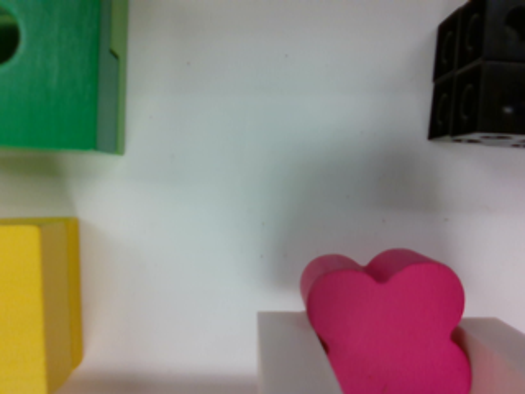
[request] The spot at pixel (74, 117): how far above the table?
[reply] About 2.9 cm.
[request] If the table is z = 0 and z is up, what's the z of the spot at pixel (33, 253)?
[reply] About 2.9 cm.
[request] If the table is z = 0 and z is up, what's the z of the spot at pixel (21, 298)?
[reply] About 2.9 cm.
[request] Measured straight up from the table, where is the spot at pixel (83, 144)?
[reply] About 2.9 cm.
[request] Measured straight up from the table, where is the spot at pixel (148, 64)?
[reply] About 0.0 cm.
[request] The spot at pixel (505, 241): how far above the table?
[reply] About 0.0 cm.
